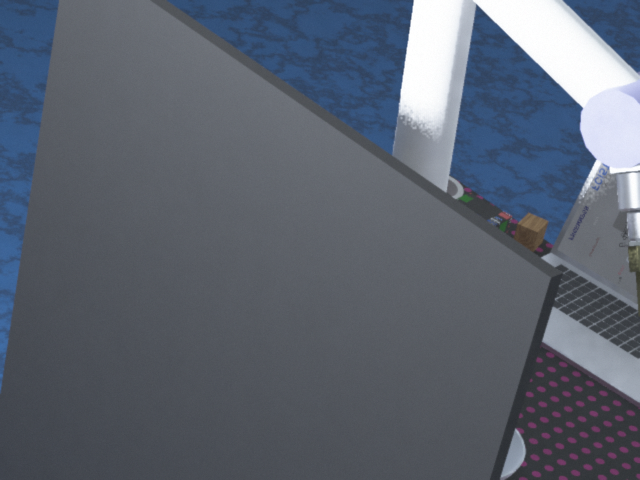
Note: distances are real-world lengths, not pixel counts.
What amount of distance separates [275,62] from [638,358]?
239.7 centimetres

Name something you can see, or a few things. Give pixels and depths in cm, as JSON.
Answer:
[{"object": "block", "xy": [531, 231], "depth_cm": 340.3}]

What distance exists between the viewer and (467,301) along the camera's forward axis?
7.800 feet

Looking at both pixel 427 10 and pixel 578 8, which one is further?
pixel 578 8

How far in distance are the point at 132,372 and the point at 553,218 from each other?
232.8 cm

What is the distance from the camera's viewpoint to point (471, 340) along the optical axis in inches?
93.99

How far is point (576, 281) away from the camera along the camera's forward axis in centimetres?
334.7

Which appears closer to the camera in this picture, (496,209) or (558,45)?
(558,45)

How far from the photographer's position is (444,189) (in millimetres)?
2995

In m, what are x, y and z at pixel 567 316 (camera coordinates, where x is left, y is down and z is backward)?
(-0.373, 0.115, -3.257)

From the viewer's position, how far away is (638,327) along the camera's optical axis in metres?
3.27

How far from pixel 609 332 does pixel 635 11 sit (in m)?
3.06

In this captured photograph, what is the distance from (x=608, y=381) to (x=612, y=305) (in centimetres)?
21.0

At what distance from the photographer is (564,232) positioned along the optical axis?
3.40 meters

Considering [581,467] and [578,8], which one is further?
[578,8]

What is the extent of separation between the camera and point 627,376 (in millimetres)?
3149

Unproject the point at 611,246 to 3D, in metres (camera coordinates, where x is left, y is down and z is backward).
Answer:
(-0.452, 0.010, -3.354)

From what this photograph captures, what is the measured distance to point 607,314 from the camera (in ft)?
10.77
